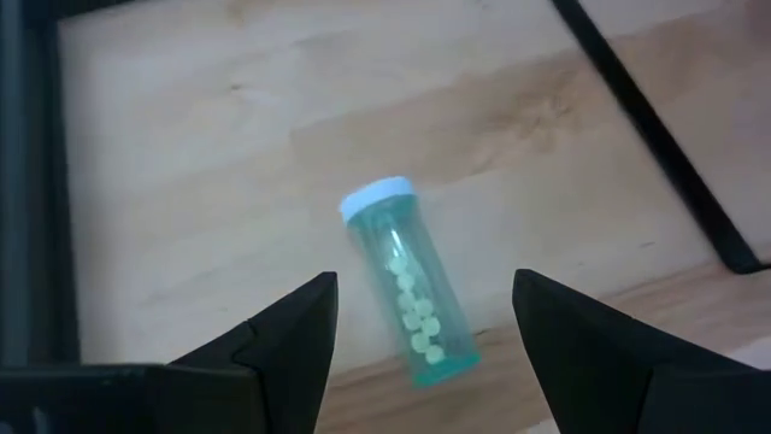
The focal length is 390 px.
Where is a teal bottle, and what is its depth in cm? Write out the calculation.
Position in the image: (410, 283)
Edge pixels: (369, 183), (448, 377)
Apparent span = √((448 - 369)² + (377 - 183)²) = 209 px
Actual span ≈ 6.8 cm
Distance from the camera = focal length · actual span / apparent span = 390 · 6.8 / 209 = 12.7 cm
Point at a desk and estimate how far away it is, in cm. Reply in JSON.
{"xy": [218, 145], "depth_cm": 15.7}
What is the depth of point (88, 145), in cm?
15.7
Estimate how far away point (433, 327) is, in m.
0.13
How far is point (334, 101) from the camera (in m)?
0.16
